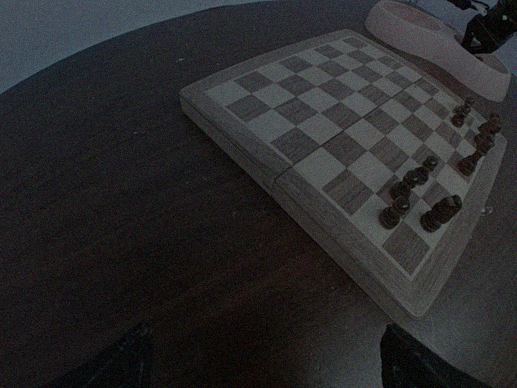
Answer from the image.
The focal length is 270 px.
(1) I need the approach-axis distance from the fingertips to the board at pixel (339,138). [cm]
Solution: Measured along the approach axis, the fingertips are short of the board at pixel (339,138) by 16.2cm.
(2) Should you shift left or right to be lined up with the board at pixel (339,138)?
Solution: Compared with the jaws, the board at pixel (339,138) is off to the right.
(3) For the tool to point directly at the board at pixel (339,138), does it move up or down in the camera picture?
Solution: Aiming the end effector at the board at pixel (339,138) requires, in the camera image, a move up.
